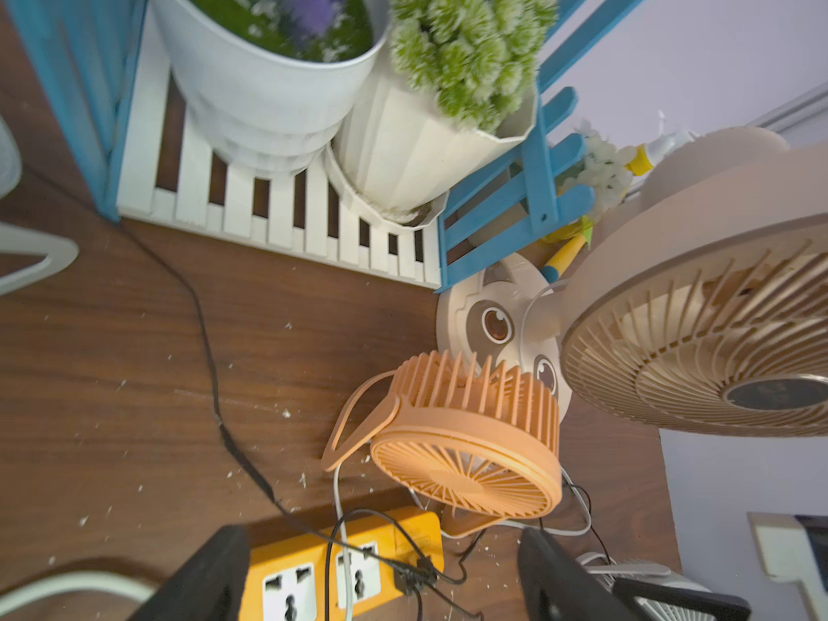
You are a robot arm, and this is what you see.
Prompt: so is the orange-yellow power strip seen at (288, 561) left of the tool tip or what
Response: yes

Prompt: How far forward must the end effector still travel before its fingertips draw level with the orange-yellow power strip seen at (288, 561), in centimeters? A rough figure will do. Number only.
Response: 8

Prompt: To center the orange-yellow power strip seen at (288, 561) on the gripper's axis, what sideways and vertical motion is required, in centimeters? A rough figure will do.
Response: left 6, down 14

